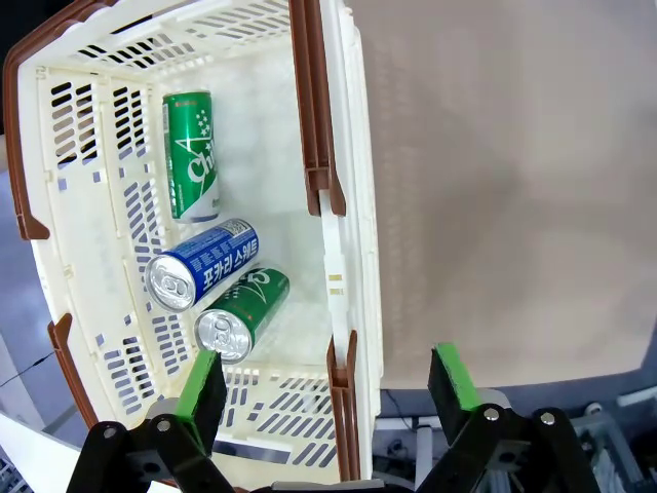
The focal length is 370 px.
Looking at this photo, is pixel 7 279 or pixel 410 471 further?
pixel 7 279

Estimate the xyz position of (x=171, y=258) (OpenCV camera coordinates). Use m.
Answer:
(-0.124, 0.004, 0.281)

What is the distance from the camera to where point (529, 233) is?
0.341m

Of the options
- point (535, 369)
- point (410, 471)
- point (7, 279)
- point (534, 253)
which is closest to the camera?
point (534, 253)

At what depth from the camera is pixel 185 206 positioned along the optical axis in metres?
0.352

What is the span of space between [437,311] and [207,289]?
9.32 inches

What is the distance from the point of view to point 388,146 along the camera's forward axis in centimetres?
34.6

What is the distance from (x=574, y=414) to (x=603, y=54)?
156.9cm

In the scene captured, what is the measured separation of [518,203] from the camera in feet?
1.100

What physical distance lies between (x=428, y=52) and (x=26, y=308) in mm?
2553

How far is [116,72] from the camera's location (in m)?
0.298

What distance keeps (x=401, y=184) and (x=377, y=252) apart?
73 mm

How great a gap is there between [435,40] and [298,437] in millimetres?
397

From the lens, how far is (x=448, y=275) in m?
0.372

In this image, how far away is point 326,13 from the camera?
0.488ft

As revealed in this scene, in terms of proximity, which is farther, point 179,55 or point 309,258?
point 309,258

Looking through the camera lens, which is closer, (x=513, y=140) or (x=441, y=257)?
(x=513, y=140)

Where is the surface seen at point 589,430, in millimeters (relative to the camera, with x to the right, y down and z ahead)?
(1051, 707, 1100)

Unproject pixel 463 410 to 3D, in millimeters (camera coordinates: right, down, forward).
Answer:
(40, 46, 97)

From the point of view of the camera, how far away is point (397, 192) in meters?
0.358

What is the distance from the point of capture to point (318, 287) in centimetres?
40.3

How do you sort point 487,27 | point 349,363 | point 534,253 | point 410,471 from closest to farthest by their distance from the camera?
point 349,363 < point 487,27 < point 534,253 < point 410,471

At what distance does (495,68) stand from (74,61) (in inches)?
15.06
